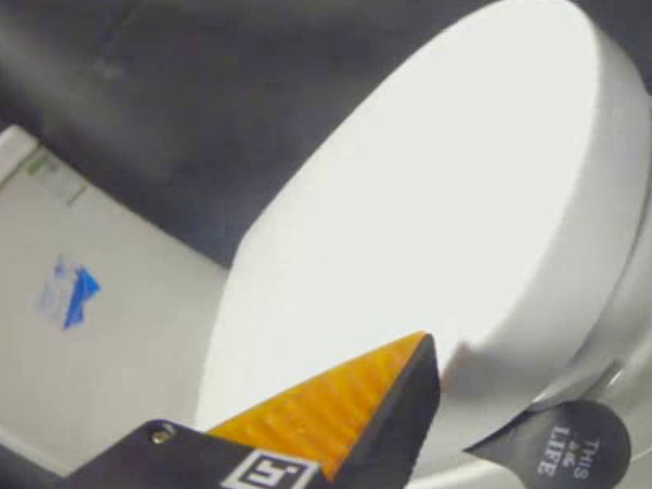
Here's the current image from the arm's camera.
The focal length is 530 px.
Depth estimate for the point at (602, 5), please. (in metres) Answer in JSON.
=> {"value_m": 0.505}
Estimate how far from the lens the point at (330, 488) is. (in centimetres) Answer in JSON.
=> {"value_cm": 9.0}
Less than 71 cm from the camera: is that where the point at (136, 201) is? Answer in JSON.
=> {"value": false}
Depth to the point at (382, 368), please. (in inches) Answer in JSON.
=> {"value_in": 5.4}
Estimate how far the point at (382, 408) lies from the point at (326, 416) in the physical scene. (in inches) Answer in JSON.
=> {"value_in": 0.5}
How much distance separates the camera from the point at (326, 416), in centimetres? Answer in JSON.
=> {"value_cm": 11.6}
